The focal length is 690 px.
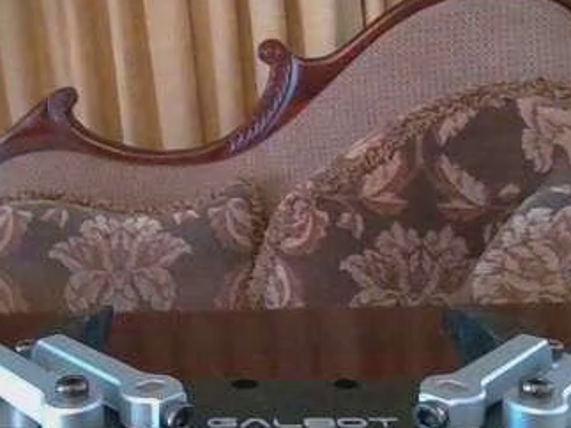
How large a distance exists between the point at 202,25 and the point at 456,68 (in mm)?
933

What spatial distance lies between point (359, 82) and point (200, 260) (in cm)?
57.2

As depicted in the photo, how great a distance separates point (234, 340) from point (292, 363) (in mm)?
59

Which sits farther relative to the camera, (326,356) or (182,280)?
(182,280)

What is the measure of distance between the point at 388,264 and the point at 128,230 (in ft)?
1.94

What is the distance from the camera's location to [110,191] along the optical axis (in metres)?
1.71

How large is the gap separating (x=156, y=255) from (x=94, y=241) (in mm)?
148

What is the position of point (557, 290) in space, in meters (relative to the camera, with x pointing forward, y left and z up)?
(1.028, -0.390, -0.108)

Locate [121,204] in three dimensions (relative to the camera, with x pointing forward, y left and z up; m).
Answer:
(1.669, 0.399, 0.025)

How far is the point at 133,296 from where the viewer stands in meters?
1.55

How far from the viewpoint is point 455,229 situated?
1.44 m

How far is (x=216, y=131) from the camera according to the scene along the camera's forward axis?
2.29m

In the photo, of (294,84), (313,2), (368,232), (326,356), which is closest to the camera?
(326,356)

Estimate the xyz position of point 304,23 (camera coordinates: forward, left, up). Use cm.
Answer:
(214.0, -6.1, 59.7)

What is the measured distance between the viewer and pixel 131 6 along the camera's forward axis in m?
2.19

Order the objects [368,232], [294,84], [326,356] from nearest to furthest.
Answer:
[326,356], [368,232], [294,84]

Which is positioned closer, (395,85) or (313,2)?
(395,85)

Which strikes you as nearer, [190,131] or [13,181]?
[13,181]

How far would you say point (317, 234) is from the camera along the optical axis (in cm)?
147.9

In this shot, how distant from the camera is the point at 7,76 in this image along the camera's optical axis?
7.557 feet

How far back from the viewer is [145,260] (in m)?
1.56

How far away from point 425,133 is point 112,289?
76.2cm

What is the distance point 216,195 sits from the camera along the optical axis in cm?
163.5
